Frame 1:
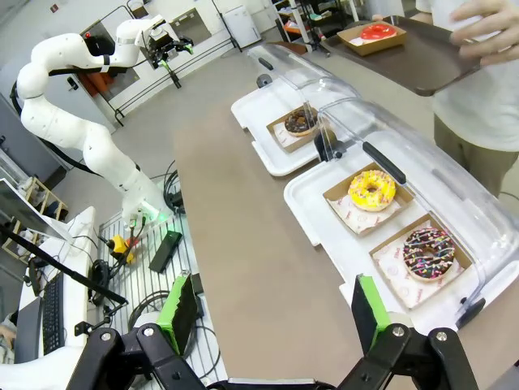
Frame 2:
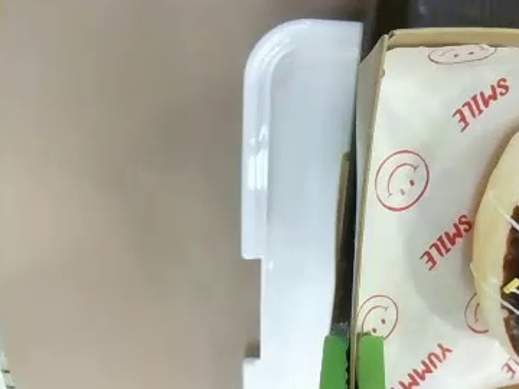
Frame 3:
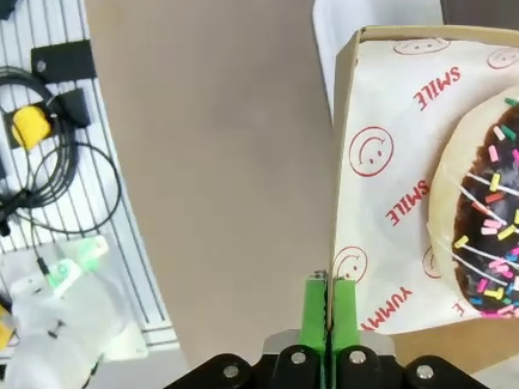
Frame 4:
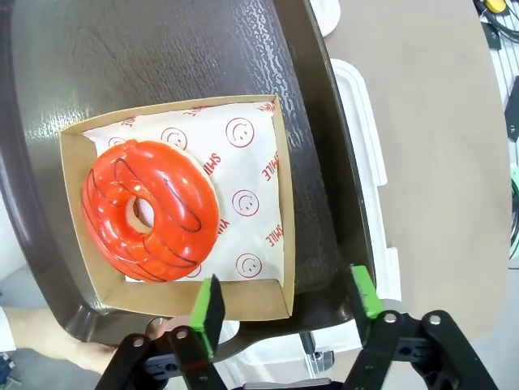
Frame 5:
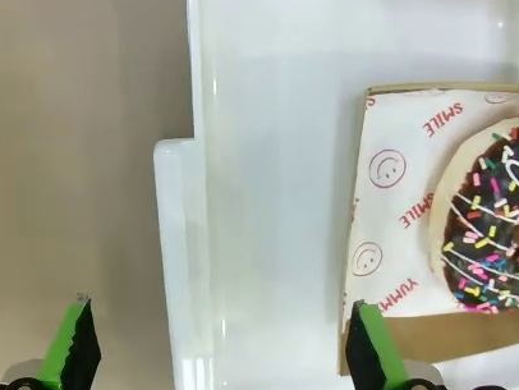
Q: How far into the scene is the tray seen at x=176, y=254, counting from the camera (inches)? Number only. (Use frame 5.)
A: 7.5
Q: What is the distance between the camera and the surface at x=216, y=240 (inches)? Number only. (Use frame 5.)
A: 7.9
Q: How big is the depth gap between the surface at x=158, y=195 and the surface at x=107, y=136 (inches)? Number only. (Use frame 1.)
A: 7.9
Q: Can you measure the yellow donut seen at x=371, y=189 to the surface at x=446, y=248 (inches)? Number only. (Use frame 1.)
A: 8.0
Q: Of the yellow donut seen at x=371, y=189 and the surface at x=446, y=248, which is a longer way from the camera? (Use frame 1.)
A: yellow donut seen at x=371, y=189
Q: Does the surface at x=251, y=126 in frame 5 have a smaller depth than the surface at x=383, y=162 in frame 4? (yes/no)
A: yes
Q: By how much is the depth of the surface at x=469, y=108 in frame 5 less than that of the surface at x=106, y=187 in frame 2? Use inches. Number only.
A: 9.0
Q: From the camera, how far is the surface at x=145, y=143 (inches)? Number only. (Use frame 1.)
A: 125.4
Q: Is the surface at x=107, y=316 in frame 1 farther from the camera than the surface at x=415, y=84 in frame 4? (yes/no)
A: yes
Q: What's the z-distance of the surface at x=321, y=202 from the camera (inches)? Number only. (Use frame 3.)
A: 20.3
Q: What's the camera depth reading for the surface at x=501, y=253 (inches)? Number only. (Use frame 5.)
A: 7.2
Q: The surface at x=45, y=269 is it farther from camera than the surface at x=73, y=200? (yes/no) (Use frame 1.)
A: no
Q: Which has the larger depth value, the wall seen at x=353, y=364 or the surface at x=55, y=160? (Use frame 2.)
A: surface at x=55, y=160
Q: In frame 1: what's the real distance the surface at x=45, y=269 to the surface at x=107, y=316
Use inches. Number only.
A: 22.7
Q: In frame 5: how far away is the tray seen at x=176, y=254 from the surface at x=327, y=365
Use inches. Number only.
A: 4.3
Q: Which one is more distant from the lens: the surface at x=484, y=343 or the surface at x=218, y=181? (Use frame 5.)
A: surface at x=484, y=343
